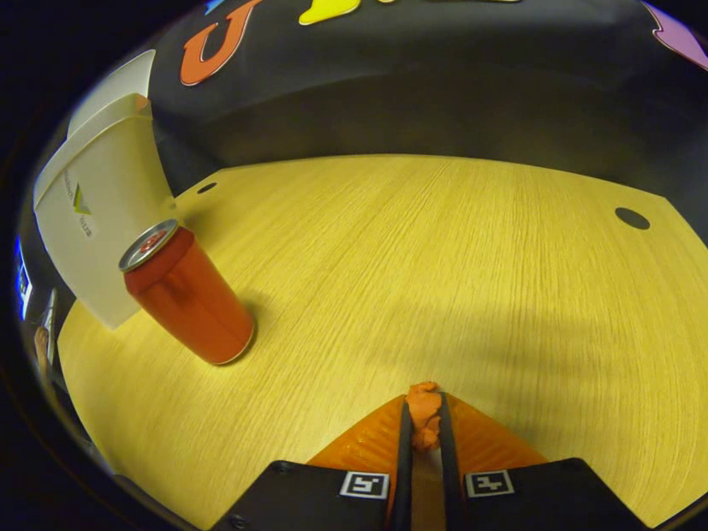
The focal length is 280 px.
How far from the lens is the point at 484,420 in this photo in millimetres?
96

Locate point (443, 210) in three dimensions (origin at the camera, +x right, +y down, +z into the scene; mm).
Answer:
(99, -73, 296)

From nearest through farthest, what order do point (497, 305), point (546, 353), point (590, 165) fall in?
point (546, 353) → point (497, 305) → point (590, 165)

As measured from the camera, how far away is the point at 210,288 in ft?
0.55

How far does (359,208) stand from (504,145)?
276 millimetres

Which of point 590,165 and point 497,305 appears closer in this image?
point 497,305

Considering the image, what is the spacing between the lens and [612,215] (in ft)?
0.76

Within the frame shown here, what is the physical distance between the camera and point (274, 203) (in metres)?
0.41

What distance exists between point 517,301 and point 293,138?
0.55m

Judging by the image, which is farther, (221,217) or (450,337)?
(221,217)

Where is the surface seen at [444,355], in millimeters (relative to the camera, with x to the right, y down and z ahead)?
(58, 68, 164)

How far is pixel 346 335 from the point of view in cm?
19.7

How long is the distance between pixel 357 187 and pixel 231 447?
37.6 cm

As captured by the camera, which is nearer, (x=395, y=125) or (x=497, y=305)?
(x=497, y=305)

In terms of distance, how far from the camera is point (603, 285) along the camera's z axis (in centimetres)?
16.4

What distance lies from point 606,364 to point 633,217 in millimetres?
278

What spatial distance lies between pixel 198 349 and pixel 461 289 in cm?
21.6

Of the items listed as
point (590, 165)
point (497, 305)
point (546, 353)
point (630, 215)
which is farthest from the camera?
point (590, 165)

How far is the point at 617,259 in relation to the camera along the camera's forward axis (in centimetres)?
17.9

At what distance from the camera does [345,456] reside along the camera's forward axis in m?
0.08

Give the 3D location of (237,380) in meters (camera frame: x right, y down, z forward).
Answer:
(-0.099, 0.097, 0.185)

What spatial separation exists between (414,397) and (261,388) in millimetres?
116

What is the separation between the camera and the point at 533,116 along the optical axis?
0.953 ft
